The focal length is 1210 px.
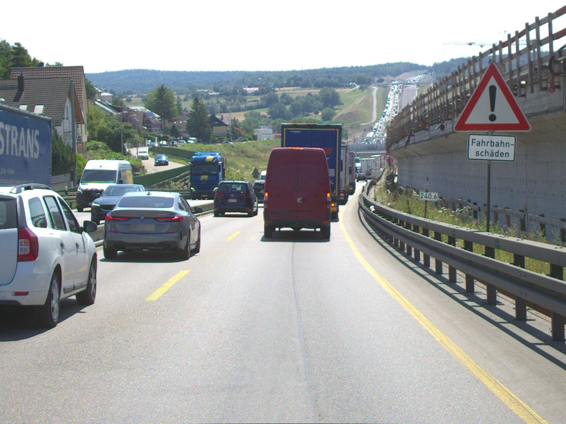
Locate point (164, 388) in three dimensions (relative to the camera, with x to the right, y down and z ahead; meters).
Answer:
(-0.91, 1.35, 9.34)

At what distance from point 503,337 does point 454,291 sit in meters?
5.59

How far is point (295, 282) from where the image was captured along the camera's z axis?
19645 mm

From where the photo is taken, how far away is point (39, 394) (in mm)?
9022

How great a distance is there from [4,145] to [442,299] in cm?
2146

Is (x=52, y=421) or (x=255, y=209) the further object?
(x=255, y=209)

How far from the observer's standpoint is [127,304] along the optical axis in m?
15.9

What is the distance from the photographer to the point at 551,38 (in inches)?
1112

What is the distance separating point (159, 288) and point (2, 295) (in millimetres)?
6857

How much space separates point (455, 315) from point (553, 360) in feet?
12.7

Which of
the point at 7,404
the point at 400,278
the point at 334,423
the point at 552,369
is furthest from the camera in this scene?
the point at 400,278

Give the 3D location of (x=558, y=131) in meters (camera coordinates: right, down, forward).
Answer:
(7.07, -2.06, 31.13)

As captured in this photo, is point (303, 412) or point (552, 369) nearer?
point (303, 412)

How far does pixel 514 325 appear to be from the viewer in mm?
14143

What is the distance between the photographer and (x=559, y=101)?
28.2 meters

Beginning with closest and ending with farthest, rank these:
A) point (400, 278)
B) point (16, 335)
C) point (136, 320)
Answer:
point (16, 335), point (136, 320), point (400, 278)

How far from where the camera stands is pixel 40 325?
40.6ft

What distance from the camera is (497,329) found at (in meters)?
13.7

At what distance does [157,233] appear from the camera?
2410 centimetres

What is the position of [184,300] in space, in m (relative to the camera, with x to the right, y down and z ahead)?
(-1.36, 1.21, 16.70)

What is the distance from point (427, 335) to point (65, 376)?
15.0 feet

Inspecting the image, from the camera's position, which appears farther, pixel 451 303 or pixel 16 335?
pixel 451 303

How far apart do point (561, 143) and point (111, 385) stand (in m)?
25.5
